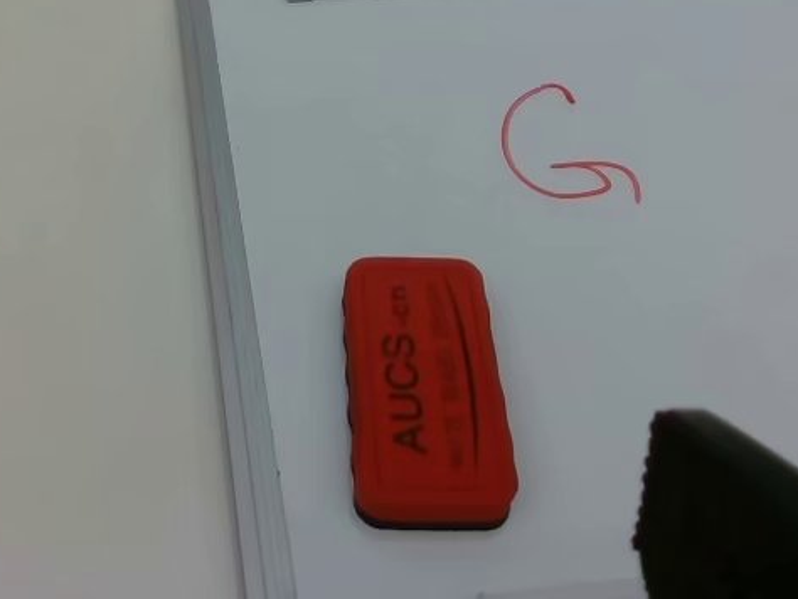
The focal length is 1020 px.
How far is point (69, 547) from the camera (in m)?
0.361
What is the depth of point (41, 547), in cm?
36.1
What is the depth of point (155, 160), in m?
0.487
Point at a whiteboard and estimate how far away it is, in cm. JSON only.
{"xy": [366, 103], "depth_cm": 51.6}
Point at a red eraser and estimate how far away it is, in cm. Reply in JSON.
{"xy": [433, 451], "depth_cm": 36.3}
